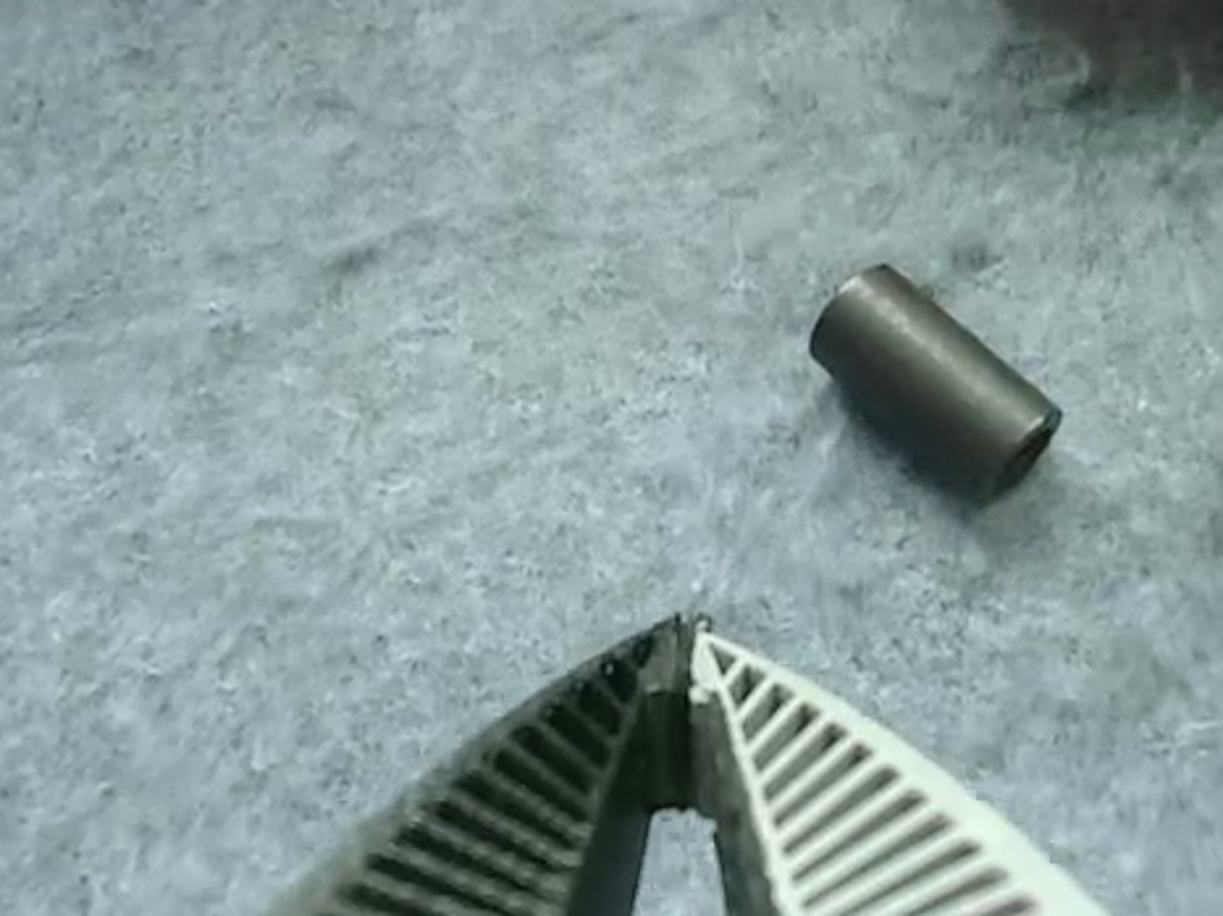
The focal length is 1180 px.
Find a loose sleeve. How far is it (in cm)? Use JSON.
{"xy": [938, 379], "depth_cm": 16.2}
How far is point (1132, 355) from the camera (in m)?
0.17
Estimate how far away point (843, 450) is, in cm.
17.7
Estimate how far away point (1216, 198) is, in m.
0.18
